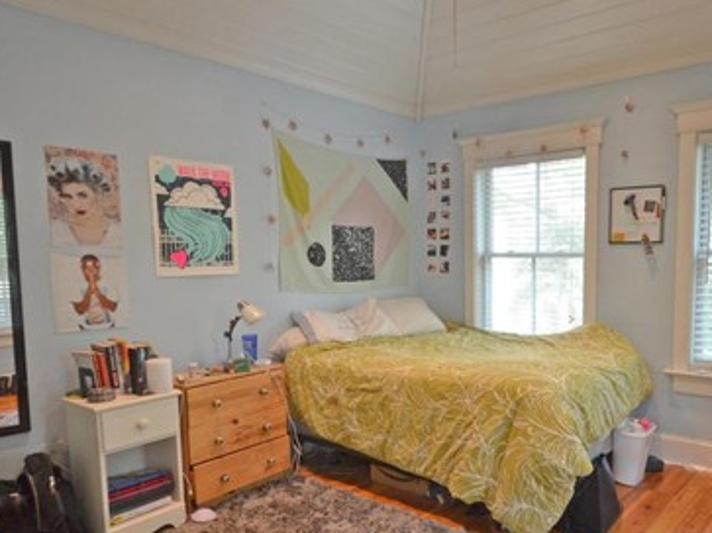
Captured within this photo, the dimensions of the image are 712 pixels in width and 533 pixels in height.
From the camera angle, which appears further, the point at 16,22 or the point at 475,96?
the point at 475,96

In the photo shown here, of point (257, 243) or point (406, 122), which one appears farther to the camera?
point (406, 122)

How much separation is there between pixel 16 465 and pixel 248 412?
1036mm

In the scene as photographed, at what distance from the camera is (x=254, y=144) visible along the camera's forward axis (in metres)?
3.71

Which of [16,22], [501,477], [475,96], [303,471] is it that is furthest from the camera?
[475,96]

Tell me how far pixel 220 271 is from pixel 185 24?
53.1 inches

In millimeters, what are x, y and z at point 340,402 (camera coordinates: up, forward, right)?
(-779, 3170, -72)

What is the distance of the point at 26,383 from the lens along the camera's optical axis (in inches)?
112

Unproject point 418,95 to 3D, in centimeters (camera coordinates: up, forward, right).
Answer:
(132, 448, 52)

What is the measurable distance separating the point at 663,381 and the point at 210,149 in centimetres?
310

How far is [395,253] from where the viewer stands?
177 inches

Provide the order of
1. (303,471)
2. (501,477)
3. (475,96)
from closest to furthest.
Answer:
(501,477), (303,471), (475,96)

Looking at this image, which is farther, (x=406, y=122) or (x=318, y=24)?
(x=406, y=122)

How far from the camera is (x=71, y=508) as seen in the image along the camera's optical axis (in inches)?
104

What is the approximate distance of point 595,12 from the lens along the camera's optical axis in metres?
3.14

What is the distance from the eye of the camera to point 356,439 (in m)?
3.07

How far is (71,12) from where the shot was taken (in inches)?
118

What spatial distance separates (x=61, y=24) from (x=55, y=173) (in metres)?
0.70

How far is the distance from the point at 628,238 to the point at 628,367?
2.85 ft

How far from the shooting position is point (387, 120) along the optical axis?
4.48 metres

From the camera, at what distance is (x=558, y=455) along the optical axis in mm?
2230

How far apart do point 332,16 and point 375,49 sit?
47 cm

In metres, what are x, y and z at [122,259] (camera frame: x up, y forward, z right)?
(0.02, 3.15, -1.18)
